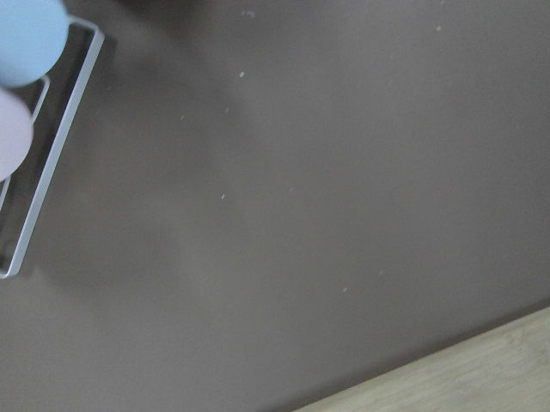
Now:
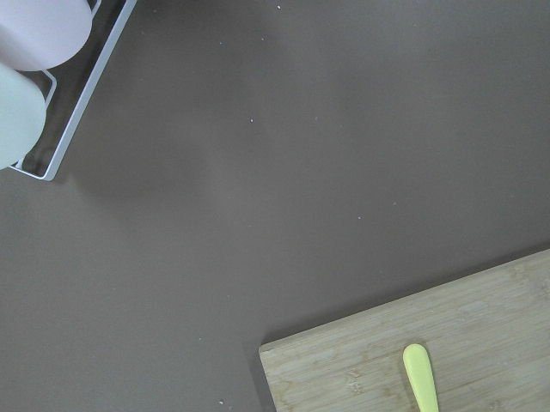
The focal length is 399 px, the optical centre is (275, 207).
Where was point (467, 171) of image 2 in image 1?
[486, 164]
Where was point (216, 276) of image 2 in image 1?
[224, 290]
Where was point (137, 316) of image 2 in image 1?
[144, 336]
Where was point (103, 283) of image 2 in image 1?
[105, 304]
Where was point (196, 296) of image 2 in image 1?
[205, 312]
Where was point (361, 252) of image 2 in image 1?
[377, 256]
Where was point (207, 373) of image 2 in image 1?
[221, 392]
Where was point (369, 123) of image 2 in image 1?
[379, 117]
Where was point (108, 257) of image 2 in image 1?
[109, 276]
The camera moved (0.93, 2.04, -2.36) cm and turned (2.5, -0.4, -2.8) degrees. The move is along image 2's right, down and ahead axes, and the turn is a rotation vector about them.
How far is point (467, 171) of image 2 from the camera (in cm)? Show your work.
Same point in image 1: (486, 164)
Lens distortion: small
Corrected for the turn = (486, 164) rotated by (-2.5, 0.4, 2.8) degrees = (490, 192)
Disparity in x = 490 − 467 = 23 px
Pixels from centre = 490 − 275 = 215 px
Depth = (focal length × move right − pixels from centre × move ahead) ÷ disparity = (399 × 0.93 − 215 × (-2.36)) ÷ 23 = (371.07 − (-507.4)) ÷ 23 = 878.47 ÷ 23 = 38.2 cm
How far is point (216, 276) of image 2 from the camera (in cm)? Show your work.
Same point in image 1: (224, 290)
Lens distortion: small
Corrected for the turn = (224, 290) rotated by (-2.5, 0.4, 2.8) degrees = (222, 306)
Disparity in y = 306 − 276 = 30 px
Pixels from centre = 306 − 207 = 99 px
Depth = (focal length × move down − pixels from centre × move ahead) ÷ disparity = (399 × 2.04 − 99 × (-2.36)) ÷ 30 = (813.96 − (-233.64)) ÷ 30 = 1047.6 ÷ 30 = 34.9 cm
